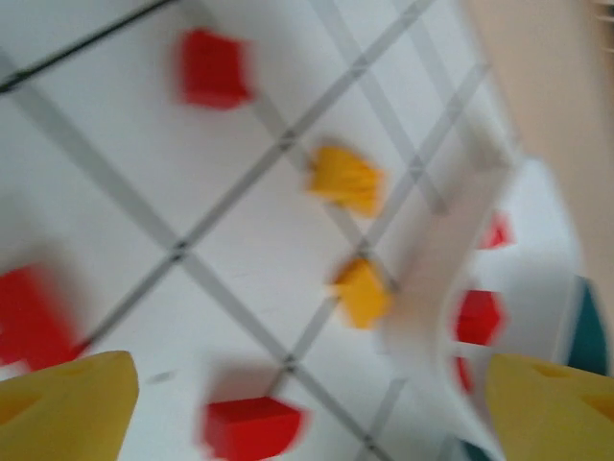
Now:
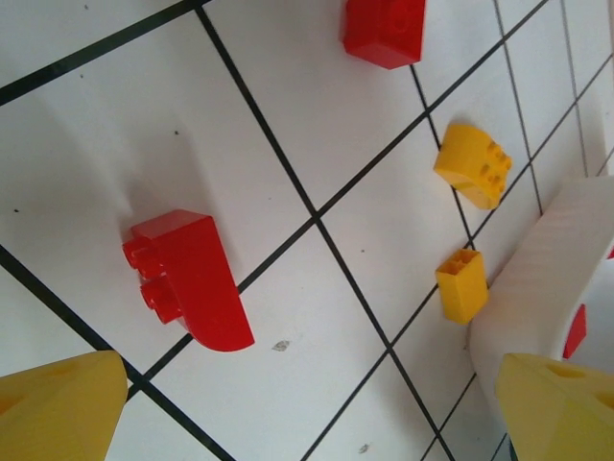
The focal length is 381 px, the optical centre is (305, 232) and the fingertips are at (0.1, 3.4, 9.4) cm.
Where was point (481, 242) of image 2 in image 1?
[379, 249]
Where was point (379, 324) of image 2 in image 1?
[278, 342]
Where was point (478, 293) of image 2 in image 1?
[373, 299]
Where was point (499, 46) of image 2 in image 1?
[362, 71]
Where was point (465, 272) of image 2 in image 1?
[359, 281]
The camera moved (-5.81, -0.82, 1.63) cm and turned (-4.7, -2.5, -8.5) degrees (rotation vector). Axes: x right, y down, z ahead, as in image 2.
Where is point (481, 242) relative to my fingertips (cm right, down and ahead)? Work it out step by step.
In image 1: (379, 249)
Lens distortion: small
Corrected for the turn = (379, 249) rotated by (4.7, 2.5, 8.5) degrees = (395, 230)
Shift in x = 395 - 481 = -86 px
Pixels from centre = 395 - 305 = 90 px
Depth = (focal length × move right - pixels from centre × move ahead) / shift = (381 × (-5.81) - 90 × 1.63) / (-86) = (-2213.61 - 146.7) / (-86) = -2360.31 / (-86) = 27.4 cm
Right of the camera = (x - centre x) × depth / focal length = (481 - 305) × 27.4 / 381 = 12.7 cm
Down from the camera = (y - centre y) × depth / focal length = (242 - 232) × 27.4 / 381 = 0.7 cm
Offset = (right, down, depth) - fingertips = (12.7, 0.7, 27.4) - (0.1, 3.4, 9.4) = (12.6, -2.7, 18.0) cm
Would the fingertips close on that exact spot? no
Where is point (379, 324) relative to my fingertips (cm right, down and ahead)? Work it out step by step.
In image 1: (278, 342)
Lens distortion: small
Corrected for the turn = (278, 342) rotated by (4.7, 2.5, 8.5) degrees = (282, 305)
Shift in x = 282 - 379 = -97 px
Pixels from centre = 282 - 305 = -23 px
Depth = (focal length × move right - pixels from centre × move ahead) / shift = (381 × (-5.81) - (-23) × 1.63) / (-97) = (-2213.61 - (-37.49)) / (-97) = -2176.12 / (-97) = 22.4 cm
Right of the camera = (x - centre x) × depth / focal length = (379 - 305) × 22.4 / 381 = 4.4 cm
Down from the camera = (y - centre y) × depth / focal length = (324 - 232) × 22.4 / 381 = 5.4 cm
Offset = (right, down, depth) - fingertips = (4.4, 5.4, 22.4) - (0.1, 3.4, 9.4) = (4.3, 2.0, 13.0) cm
Would the fingertips close on that exact spot? no
